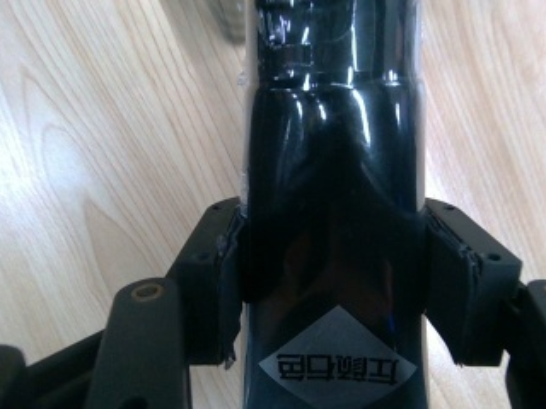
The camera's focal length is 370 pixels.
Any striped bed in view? No.
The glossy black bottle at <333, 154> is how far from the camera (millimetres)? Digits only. 78
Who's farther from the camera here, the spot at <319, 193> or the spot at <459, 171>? spot at <459, 171>
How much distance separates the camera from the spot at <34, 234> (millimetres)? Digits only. 194
